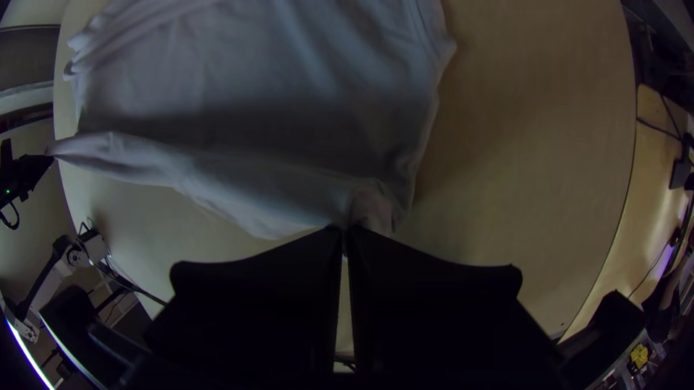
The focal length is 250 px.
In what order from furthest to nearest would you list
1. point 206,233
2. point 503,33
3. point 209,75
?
point 206,233 > point 209,75 > point 503,33

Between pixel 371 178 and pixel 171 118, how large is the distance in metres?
0.216

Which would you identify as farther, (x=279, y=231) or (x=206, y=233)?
(x=206, y=233)

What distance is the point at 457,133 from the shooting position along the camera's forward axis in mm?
180

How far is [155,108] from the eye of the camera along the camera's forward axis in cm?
21.5

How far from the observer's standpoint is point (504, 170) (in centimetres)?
18.0

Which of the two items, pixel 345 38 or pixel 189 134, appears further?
pixel 189 134

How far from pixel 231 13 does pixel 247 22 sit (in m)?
0.021

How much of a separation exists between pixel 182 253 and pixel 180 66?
0.768 feet

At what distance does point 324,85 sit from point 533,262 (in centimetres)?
27.4

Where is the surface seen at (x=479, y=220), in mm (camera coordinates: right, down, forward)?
(119, 50, 194)

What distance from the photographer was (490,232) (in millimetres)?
195

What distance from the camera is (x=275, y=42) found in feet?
0.599

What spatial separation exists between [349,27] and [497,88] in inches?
4.99

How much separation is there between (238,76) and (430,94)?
0.161m

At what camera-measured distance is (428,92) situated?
0.172m

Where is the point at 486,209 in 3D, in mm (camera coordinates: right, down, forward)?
(124, 39, 191)

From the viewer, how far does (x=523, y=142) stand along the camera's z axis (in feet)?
0.562

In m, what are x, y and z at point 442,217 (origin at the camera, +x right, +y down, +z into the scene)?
(0.082, 0.045, 0.199)

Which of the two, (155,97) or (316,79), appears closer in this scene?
(316,79)

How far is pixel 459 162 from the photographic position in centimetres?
18.5

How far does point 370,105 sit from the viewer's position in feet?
0.604

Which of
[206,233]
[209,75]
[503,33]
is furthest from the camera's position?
[206,233]
